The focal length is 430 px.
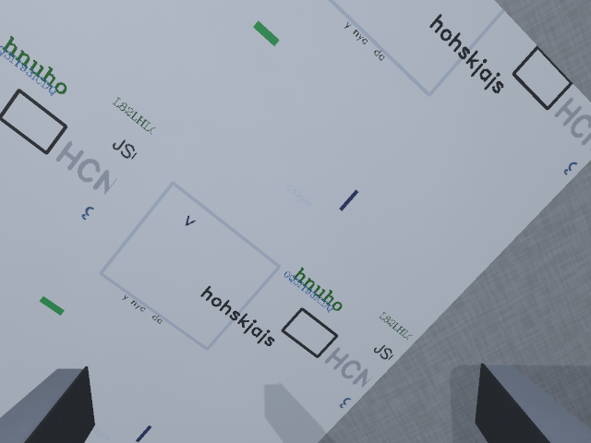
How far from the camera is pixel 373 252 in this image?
172mm

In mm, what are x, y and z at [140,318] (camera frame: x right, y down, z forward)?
(-62, 39, 169)

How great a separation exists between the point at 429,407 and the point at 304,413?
0.055m

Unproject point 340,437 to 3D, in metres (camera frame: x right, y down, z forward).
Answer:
(0.020, 0.095, 0.190)

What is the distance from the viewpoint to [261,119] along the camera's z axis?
15.6cm

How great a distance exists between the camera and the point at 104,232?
160 mm

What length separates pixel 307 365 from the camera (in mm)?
180

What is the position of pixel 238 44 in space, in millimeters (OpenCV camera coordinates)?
(-20, -62, 150)

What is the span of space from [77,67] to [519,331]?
0.660 ft

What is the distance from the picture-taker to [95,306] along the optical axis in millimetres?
166

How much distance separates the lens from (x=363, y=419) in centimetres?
18.9

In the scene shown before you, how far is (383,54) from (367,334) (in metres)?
0.109

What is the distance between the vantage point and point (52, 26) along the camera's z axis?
14.3 centimetres

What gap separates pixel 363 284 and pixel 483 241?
0.166ft

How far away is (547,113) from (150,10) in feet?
0.486

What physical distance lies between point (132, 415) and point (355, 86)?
16.0 cm

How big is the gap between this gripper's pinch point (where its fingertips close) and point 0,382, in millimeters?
139

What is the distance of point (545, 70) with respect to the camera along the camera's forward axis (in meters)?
0.162

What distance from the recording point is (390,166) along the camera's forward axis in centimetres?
16.5

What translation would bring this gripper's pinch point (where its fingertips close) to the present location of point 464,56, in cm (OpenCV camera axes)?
(6.4, -9.9, 6.0)

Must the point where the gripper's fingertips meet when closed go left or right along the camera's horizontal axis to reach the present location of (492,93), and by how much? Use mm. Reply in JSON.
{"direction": "right", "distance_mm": 75}

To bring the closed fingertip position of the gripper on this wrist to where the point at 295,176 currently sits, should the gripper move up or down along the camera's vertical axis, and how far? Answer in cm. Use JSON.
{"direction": "up", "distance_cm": 5.6}
